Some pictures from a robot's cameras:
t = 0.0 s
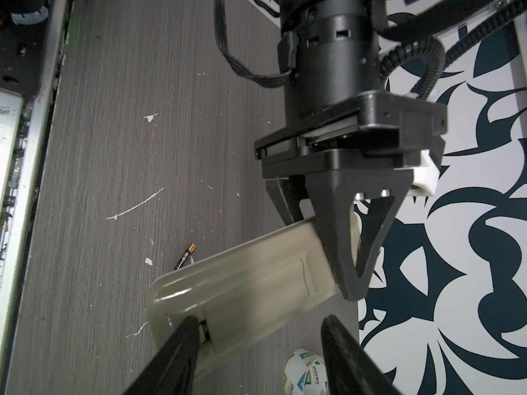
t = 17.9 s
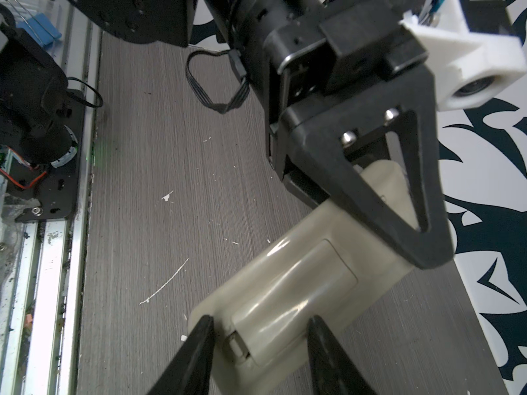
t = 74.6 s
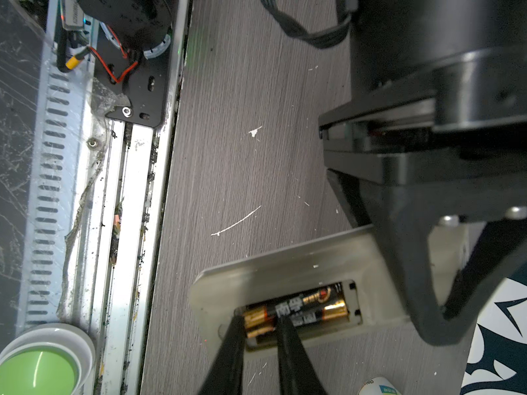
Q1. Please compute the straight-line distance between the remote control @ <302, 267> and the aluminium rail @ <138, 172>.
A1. approx. 24.6cm

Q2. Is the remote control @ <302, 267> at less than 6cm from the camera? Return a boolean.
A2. false

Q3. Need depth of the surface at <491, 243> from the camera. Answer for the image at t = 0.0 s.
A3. approx. 50.0cm

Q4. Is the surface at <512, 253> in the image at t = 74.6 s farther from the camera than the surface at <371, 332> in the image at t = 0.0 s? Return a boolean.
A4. false

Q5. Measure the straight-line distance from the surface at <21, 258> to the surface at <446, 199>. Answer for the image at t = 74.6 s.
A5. approx. 36.4cm

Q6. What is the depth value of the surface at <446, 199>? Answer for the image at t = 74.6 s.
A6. approx. 6.7cm

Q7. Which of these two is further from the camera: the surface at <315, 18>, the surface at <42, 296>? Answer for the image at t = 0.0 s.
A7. the surface at <42, 296>

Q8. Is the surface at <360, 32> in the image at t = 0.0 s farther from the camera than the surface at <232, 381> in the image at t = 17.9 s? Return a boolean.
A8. true

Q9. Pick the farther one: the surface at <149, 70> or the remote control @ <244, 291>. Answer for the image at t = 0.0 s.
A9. the surface at <149, 70>

